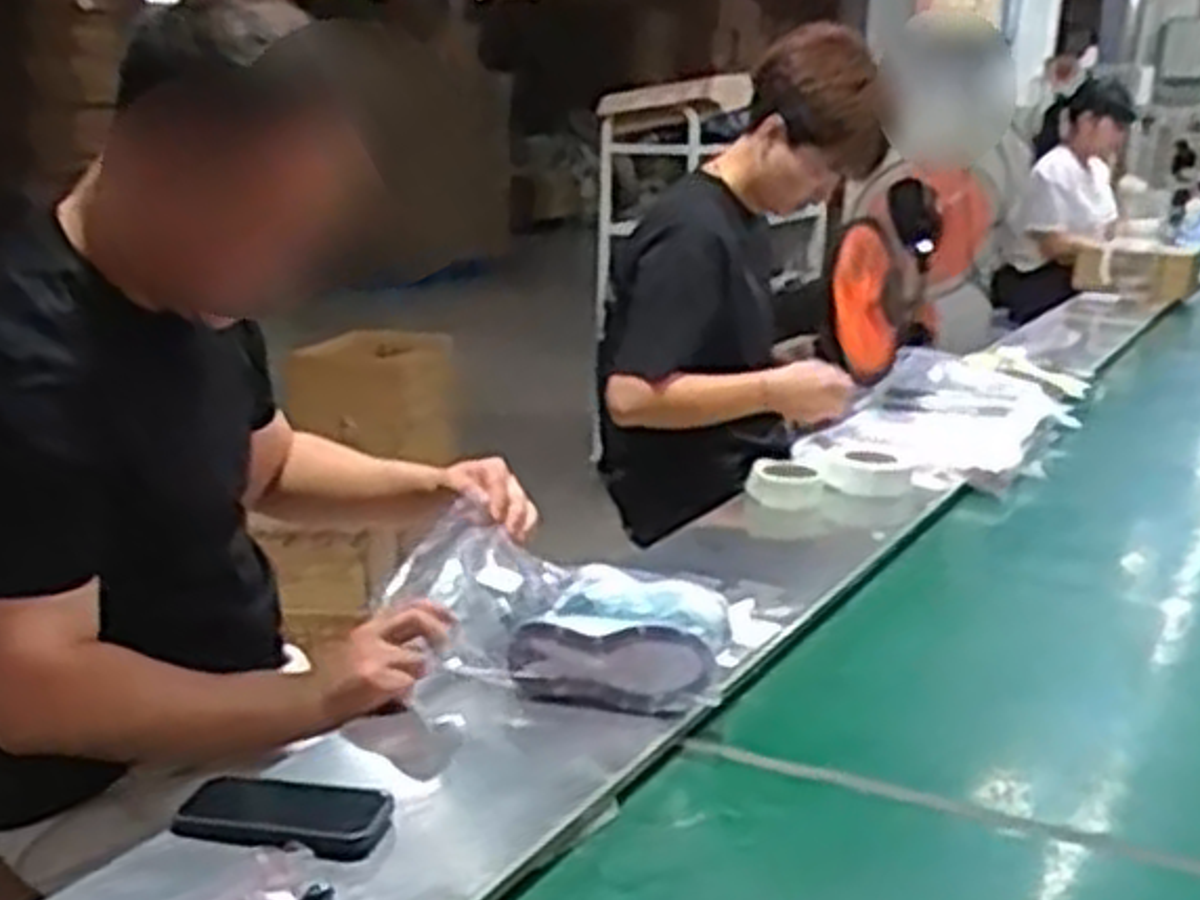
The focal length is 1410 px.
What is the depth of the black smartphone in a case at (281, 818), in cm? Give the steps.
Opposite edges: (180, 807), (389, 829)
True span ≈ 15.5 cm
Apparent span = √((389 - 180)² + (829 - 807)²) = 210 px
Distance from the camera = focal length × true span / apparent span = 1410 × 15.5 / 210 = 104.1 cm
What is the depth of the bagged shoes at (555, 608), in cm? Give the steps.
Opposite edges: (394, 573), (716, 679)
True span ≈ 31.7 cm
Apparent span = √((716 - 394)² + (679 - 573)²) = 339 px
Distance from the camera = focal length × true span / apparent span = 1410 × 31.7 / 339 = 131.8 cm
